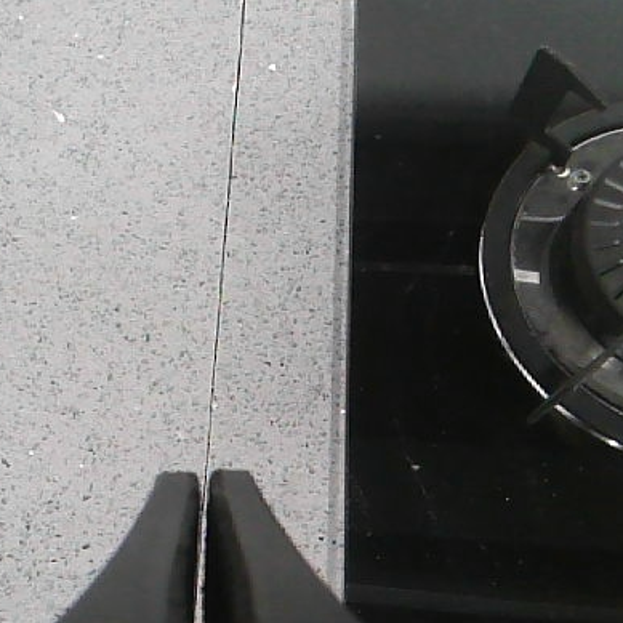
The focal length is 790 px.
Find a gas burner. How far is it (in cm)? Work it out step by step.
Pixel: (599, 237)
Endpoints: (599, 96), (599, 436)
Size in the image = 436 - 96 = 340 px
Real size: about 14.1 cm
Distance from the camera = focal length * real size / size in the image = 790 * 14.1 / 340 = 32.8 cm
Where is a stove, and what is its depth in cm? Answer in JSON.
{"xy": [532, 428], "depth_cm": 33.7}
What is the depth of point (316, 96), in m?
0.419
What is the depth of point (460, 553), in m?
0.318
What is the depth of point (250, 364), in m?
0.362
